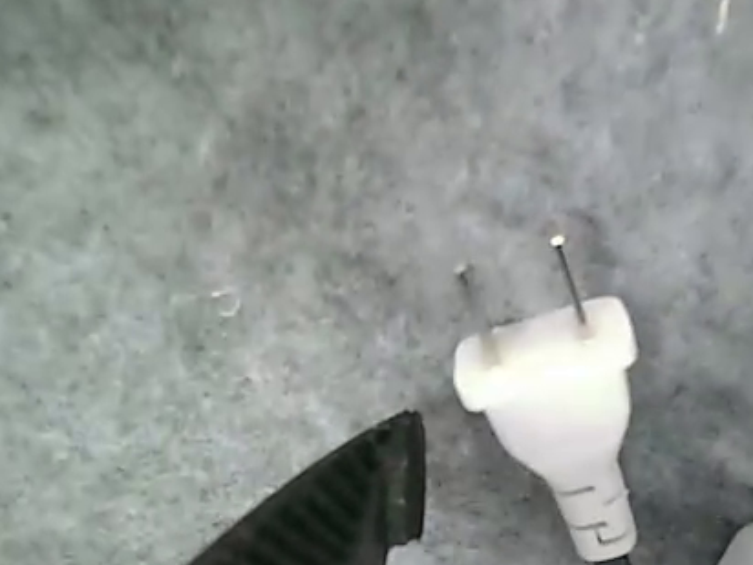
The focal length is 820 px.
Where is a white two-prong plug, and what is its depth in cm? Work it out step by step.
Location: (545, 375)
Opposite edges: (513, 456), (631, 364)
Size in pixels = √((631 − 513)² + (456 − 364)²) = 150 px
Actual size ≈ 2.1 cm
Distance = focal length × actual size ÷ size in pixels = 820 × 2.1 ÷ 150 = 11.5 cm
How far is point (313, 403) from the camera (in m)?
0.120
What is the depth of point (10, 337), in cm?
11.6
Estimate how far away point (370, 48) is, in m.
0.100
